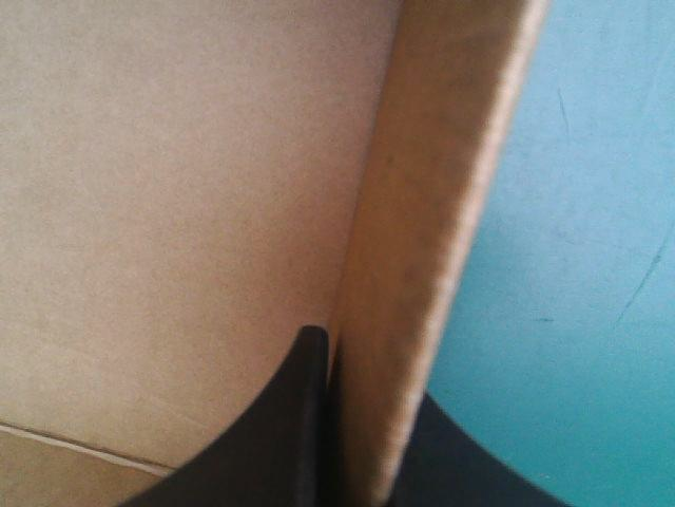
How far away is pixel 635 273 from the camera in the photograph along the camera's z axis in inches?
6.17

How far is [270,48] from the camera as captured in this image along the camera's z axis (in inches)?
5.68

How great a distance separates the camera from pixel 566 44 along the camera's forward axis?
14.4 centimetres

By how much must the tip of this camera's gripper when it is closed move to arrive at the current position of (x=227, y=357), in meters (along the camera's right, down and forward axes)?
(-0.038, 0.011, 0.054)

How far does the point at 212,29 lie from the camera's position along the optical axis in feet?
0.472

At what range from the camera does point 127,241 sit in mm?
165

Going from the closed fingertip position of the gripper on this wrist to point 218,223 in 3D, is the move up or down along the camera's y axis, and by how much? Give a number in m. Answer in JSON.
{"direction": "up", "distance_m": 0.034}

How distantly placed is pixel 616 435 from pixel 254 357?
11.9 centimetres

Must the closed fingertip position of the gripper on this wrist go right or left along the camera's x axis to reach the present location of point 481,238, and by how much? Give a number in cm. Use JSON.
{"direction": "right", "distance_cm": 4.2}

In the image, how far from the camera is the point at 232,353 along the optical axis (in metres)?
0.175

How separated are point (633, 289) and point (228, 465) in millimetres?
138

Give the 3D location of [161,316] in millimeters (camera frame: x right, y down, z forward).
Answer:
(-58, 29, 174)

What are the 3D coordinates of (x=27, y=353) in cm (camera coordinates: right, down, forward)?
(-10.4, 4.2, 17.8)

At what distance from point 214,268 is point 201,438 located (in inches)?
2.53

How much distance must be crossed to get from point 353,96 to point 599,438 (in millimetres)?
133

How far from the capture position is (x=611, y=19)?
14.2 cm

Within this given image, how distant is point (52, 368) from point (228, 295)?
0.069 m

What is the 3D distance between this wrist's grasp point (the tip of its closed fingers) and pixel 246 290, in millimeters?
57

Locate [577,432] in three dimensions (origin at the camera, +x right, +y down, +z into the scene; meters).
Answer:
(0.077, 0.065, 0.169)

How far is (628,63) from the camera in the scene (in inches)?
5.68

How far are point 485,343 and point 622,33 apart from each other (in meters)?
0.097

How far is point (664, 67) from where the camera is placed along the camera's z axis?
14.4cm
